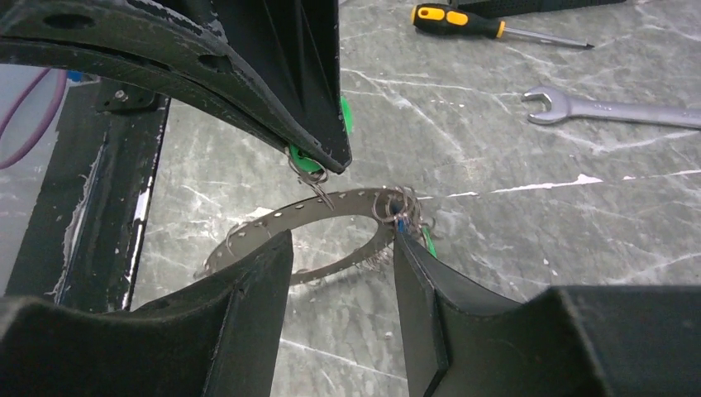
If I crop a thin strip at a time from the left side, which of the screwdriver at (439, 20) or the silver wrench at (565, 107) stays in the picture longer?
The silver wrench.

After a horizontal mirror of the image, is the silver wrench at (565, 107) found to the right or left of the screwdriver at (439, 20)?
Left.

